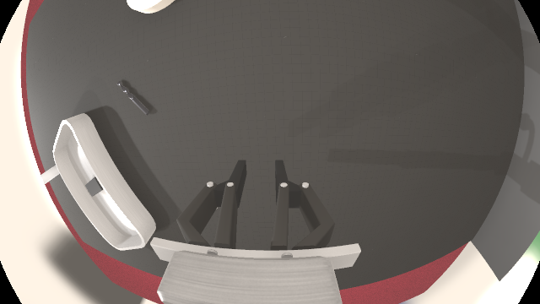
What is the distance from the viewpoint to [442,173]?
0.204 metres

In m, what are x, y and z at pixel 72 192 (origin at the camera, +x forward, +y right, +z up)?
(0.215, -0.424, -0.086)

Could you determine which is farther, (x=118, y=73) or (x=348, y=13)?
(x=118, y=73)

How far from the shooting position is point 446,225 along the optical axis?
0.256 meters

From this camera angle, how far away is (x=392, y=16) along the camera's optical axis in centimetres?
13.2

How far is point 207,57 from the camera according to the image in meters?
0.165

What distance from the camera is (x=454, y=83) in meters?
0.150

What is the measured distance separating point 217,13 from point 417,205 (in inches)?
15.61

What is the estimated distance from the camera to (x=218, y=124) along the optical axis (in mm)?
192

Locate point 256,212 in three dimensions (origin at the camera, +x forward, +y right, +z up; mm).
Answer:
(237, -19, -82)

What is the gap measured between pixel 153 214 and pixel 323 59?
0.339 meters

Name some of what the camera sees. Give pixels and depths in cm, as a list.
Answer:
- block (94,187): 21.6 cm
- tray (108,179): 20.1 cm

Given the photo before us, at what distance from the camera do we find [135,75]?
17.0cm

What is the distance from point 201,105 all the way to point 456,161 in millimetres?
404

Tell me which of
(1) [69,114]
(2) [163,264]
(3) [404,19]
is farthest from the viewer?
(2) [163,264]

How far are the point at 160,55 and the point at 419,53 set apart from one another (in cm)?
31.1

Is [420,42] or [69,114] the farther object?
[69,114]

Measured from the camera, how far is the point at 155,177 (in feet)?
0.738
